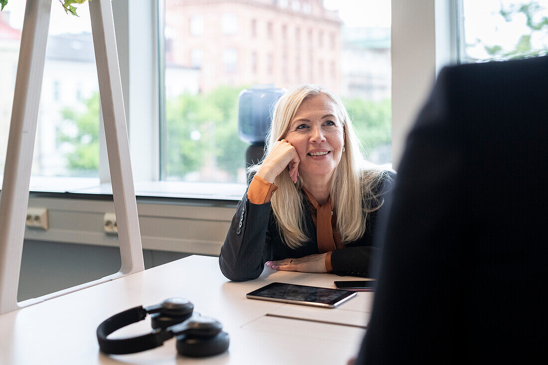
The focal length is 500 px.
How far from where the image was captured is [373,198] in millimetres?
1710

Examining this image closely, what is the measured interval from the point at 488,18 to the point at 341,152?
891 mm

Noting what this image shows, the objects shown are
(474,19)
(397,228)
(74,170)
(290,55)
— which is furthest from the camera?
(74,170)

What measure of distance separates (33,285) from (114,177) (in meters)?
1.73

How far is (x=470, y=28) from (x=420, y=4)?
27 cm

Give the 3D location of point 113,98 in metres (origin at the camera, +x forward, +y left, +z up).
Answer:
(1.44, 0.46, 0.24)

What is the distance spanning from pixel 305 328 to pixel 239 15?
6.75 feet

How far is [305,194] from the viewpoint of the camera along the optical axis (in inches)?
68.7

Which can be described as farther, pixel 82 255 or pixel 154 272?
pixel 82 255

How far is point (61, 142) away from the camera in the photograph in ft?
9.95

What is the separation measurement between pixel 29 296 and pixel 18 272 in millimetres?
1924

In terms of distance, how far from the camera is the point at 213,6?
271cm

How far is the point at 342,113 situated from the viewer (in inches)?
71.4

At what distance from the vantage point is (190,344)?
83 cm

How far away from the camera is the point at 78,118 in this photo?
2.96 metres

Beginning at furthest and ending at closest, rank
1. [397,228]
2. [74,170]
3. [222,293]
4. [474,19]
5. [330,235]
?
[74,170] → [474,19] → [330,235] → [222,293] → [397,228]

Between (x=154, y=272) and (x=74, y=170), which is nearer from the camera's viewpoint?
(x=154, y=272)

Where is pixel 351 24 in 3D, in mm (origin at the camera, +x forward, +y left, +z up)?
(2328, -361, 733)

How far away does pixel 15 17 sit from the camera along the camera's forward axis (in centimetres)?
308

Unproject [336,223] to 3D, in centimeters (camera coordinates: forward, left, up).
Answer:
(168, -21, -14)

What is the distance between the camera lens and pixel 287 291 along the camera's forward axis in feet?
4.02

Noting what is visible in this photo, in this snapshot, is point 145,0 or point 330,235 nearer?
point 330,235

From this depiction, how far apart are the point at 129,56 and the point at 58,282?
128 cm
